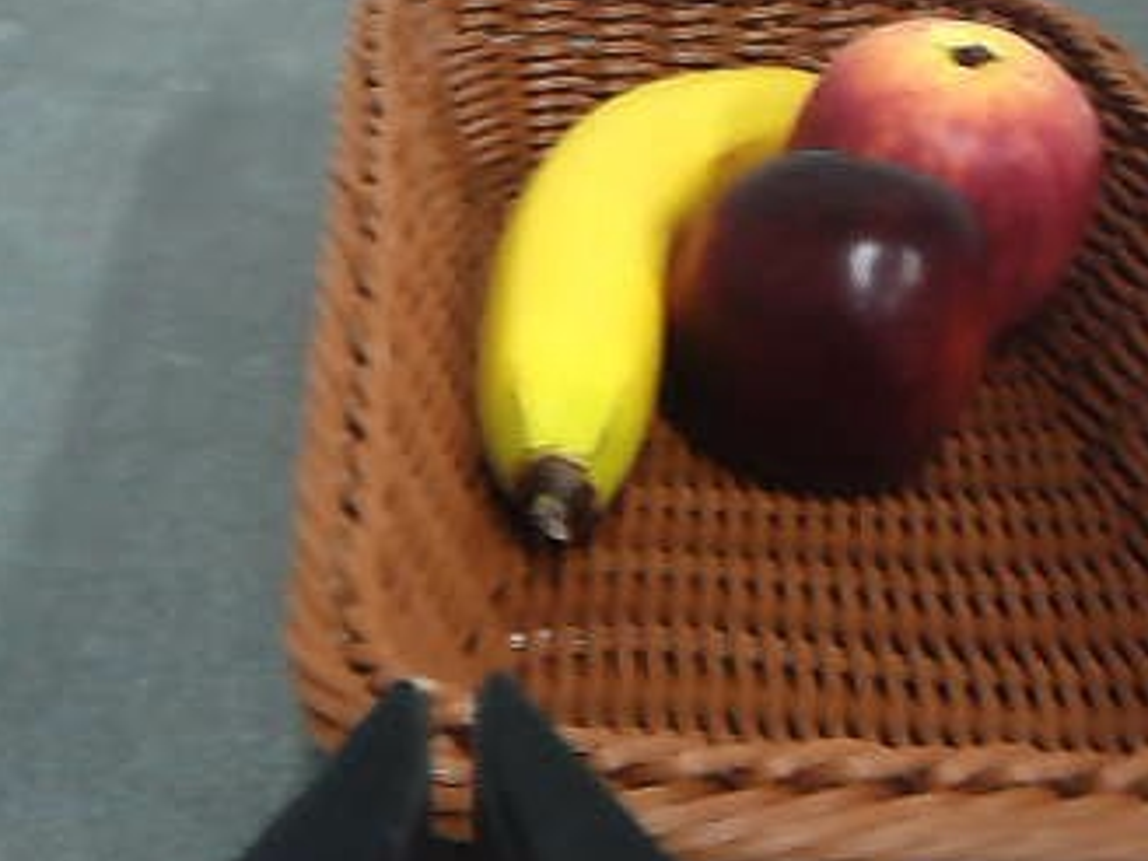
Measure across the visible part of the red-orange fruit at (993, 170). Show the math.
Actual span ≈ 6.8 cm
Endpoints: (857, 39), (1076, 250)
Apparent span = sqrt((1076 - 857)^2 + (250 - 39)^2) = 304 px
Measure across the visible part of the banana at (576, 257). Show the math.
Actual span ≈ 3.9 cm
Endpoints: (506, 224), (664, 300)
Apparent span = sqrt((664 - 506)^2 + (300 - 224)^2) = 175 px
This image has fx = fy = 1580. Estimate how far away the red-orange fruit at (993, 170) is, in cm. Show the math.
Depth = focal length * actual span / apparent span = 1580 * 6.8 / 304 = 35.3 cm
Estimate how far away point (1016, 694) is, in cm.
28.8
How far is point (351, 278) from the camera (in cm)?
29.1
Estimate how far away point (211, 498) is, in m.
0.34
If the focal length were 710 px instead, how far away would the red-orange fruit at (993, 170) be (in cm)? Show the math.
Depth = focal length * actual span / apparent span = 710 * 6.8 / 304 = 15.9 cm
